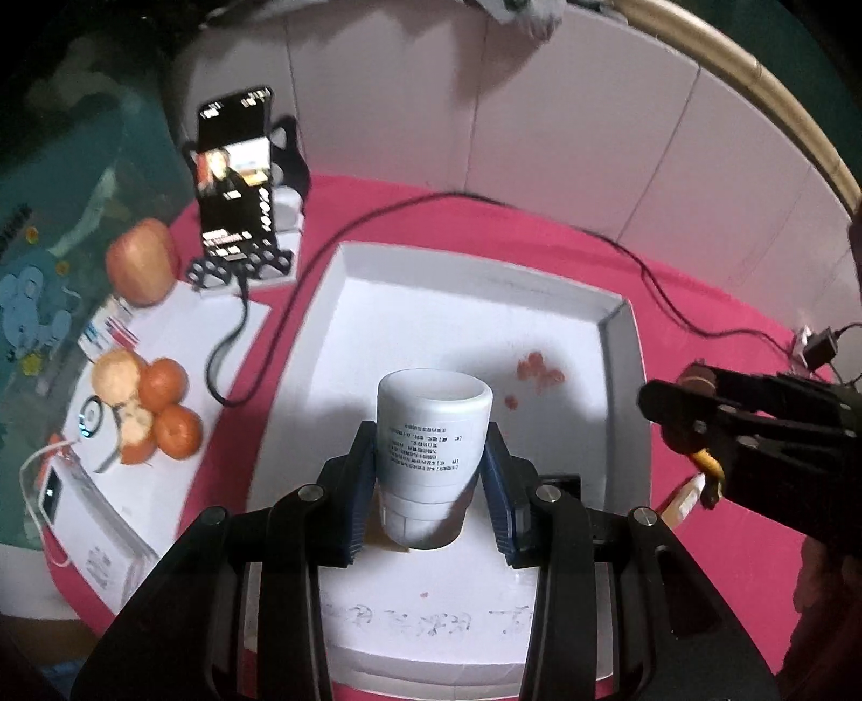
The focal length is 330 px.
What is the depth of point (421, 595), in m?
0.176
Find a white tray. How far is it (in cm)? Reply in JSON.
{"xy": [405, 631], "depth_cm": 16.3}
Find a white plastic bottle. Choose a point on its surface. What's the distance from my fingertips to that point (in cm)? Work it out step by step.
Where the fingertips would meet: at (425, 439), depth ≈ 13.1 cm
White plastic bottle: at (432, 414), depth ≈ 8.8 cm
Ahead = object depth - fingertip depth = 8.8 - 13.1 = -4.3 cm
Right of the fingertips ≈ 0.2 cm
Down from the fingertips ≈ -1.8 cm
Total distance = √(ahead² + right² + down²) = √((-4.3)² + 0.2² + (-1.8)²) = 4.7 cm
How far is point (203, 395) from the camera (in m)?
0.227
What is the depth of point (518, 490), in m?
0.081
